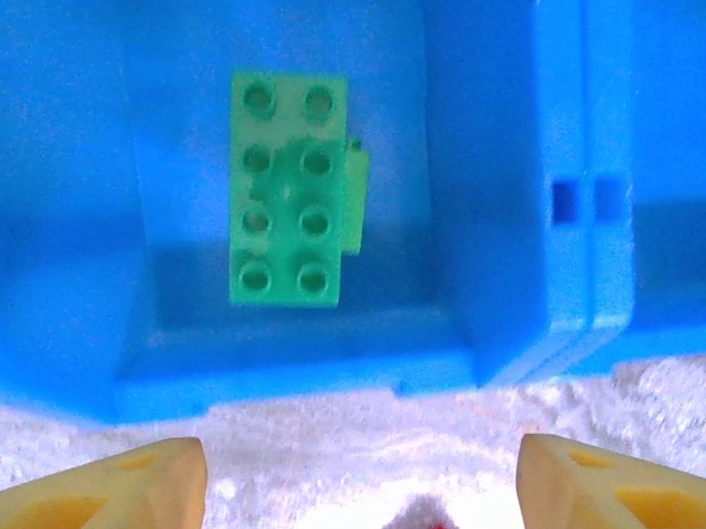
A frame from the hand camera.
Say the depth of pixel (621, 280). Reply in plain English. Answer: Pixel (621, 280) sits 12.4 cm from the camera.
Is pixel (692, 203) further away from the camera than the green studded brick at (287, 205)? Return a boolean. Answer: True
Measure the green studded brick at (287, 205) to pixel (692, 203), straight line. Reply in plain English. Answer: Measured in 3D, the distance from the green studded brick at (287, 205) to pixel (692, 203) is 20.0 cm.
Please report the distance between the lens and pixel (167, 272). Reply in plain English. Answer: The range from the camera to pixel (167, 272) is 22.4 cm.
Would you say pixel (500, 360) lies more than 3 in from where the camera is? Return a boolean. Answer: True
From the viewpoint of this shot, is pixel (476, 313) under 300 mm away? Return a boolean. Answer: True
